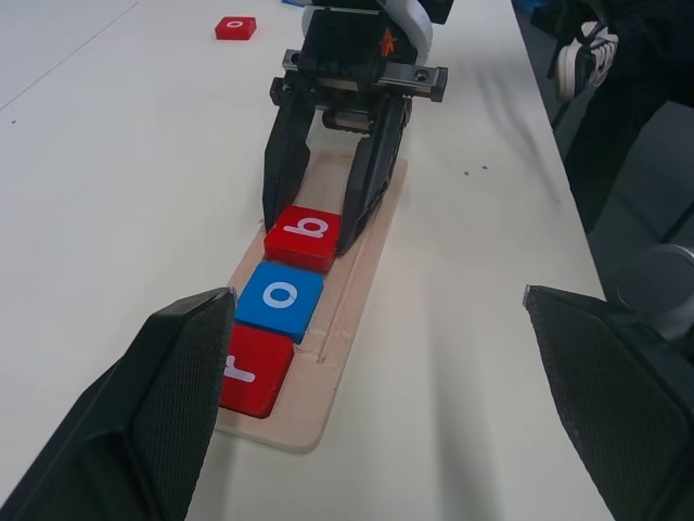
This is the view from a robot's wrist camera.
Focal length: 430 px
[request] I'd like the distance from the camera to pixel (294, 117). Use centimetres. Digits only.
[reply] 21.1
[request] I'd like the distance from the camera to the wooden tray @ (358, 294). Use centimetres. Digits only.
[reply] 18.5
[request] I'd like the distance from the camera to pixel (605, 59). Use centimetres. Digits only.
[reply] 82.9
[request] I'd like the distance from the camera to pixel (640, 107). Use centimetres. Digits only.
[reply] 88.9
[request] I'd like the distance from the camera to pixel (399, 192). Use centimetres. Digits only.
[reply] 23.3
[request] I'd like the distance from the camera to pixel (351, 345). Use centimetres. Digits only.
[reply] 17.4
